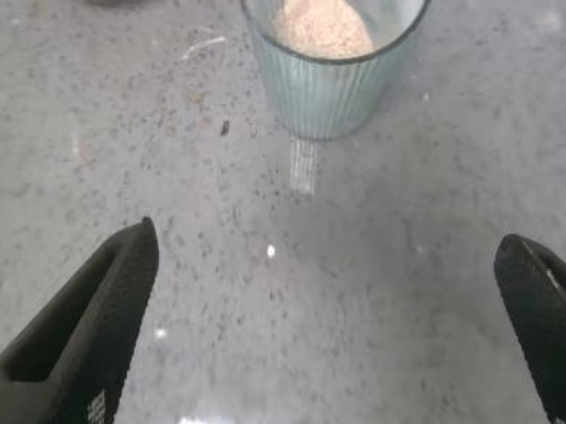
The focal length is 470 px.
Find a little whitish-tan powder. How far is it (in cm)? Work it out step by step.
Pixel: (321, 26)
Endpoints: (276, 29), (366, 29)
Span in the image = 366 - 276 = 90 px
Actual span ≈ 5.9 cm
Depth = focal length * actual span / span in the image = 470 * 5.9 / 90 = 30.8 cm
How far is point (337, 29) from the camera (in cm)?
30.5
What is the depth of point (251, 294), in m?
0.292
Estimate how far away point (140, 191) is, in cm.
30.1
